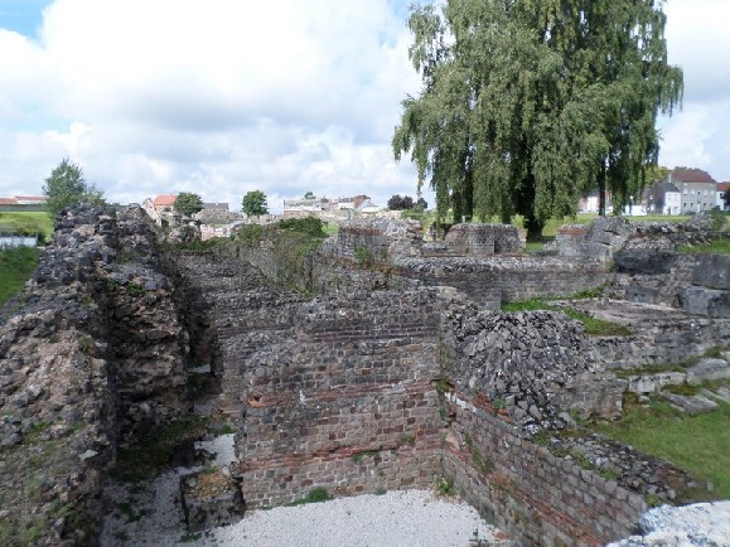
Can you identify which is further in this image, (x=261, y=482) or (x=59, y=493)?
(x=261, y=482)

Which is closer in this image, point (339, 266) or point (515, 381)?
point (515, 381)

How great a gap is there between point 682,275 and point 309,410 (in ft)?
23.7

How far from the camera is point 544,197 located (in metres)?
22.0

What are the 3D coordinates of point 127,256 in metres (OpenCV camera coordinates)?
(-4.61, -0.33, 11.49)

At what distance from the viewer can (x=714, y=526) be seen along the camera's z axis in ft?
13.1

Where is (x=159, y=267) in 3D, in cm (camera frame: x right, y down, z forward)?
(-426, -12, 1225)

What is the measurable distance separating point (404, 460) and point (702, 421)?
3.70 m

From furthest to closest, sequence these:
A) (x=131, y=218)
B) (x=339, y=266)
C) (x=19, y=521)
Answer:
1. (x=131, y=218)
2. (x=339, y=266)
3. (x=19, y=521)

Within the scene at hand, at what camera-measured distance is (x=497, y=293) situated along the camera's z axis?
11330 millimetres

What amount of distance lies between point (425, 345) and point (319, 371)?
58.9 inches

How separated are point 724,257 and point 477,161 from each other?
13479 millimetres

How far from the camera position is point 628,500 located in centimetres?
479

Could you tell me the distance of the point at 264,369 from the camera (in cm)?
737

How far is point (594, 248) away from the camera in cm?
1293

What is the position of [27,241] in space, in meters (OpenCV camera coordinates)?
(-23.57, -2.24, 41.32)

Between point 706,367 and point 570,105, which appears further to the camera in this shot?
point 570,105

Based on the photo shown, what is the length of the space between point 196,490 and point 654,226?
10.4m

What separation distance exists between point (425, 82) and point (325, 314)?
19.9 m

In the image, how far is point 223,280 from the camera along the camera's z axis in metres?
16.7

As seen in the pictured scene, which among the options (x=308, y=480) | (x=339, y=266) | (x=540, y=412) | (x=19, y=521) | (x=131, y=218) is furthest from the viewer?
(x=131, y=218)

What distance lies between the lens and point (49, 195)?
66301 mm

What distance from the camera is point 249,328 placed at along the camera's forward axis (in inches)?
414
